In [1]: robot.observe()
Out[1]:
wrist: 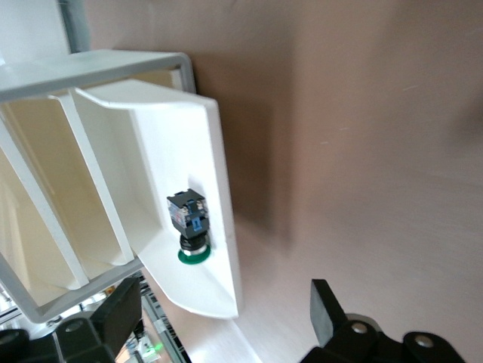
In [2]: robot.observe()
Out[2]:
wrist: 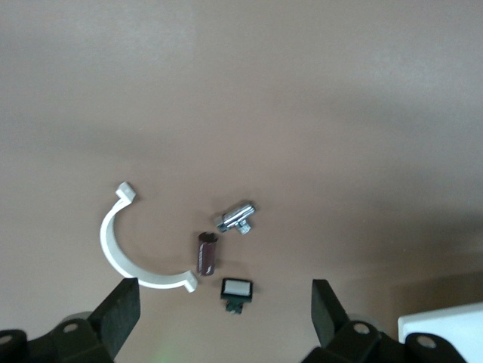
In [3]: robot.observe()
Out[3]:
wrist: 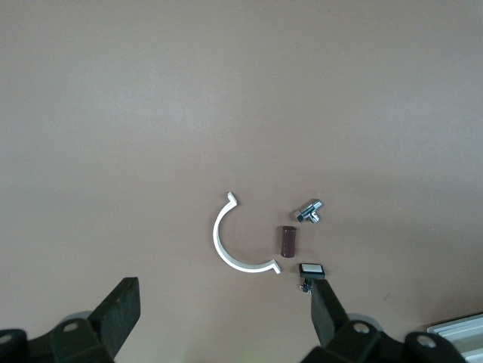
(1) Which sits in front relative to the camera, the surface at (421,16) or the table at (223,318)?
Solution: surface at (421,16)
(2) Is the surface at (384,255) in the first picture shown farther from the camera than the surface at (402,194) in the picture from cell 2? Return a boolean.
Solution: false
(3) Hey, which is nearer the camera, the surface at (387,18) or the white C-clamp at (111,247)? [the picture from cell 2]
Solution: surface at (387,18)
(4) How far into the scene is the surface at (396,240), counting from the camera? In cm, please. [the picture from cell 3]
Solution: 61.6
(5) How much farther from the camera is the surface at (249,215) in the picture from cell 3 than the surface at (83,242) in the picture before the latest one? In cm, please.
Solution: 16.3
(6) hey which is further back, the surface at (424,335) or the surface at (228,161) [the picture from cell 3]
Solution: surface at (228,161)
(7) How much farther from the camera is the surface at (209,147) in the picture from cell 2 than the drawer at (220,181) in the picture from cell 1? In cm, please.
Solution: 14.0
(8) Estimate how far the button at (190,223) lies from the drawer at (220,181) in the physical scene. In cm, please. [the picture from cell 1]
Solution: 10.6
